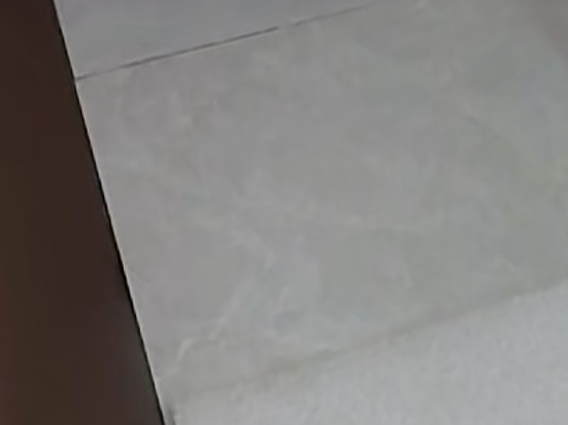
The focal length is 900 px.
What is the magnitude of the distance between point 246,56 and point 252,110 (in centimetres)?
3.5

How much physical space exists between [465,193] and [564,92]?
7.2 centimetres

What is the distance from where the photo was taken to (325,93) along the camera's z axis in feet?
1.27

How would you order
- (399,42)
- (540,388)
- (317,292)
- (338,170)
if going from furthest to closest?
(399,42), (338,170), (317,292), (540,388)

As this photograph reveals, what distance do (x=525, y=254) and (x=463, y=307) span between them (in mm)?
35

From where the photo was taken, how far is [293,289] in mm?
327

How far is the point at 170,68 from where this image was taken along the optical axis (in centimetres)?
40.1

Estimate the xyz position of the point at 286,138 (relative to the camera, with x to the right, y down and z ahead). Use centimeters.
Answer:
(0.1, -3.1, 37.1)

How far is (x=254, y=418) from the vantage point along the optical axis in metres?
0.29

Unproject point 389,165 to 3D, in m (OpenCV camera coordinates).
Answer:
(0.043, -0.019, 0.360)

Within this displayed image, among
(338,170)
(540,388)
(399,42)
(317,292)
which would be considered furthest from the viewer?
(399,42)

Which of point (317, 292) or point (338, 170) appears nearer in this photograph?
point (317, 292)

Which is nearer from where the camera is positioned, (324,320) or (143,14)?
(324,320)

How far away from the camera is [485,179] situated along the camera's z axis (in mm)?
352

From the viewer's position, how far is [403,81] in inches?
15.40

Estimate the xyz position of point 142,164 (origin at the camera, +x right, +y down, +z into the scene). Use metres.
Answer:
(-0.057, -0.019, 0.367)

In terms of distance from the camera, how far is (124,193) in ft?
1.17

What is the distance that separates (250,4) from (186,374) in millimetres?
194

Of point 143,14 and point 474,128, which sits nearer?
point 474,128

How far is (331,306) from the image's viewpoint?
32.1cm

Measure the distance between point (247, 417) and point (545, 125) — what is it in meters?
0.17

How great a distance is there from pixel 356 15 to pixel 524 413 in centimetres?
20.8

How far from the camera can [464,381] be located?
0.30 meters
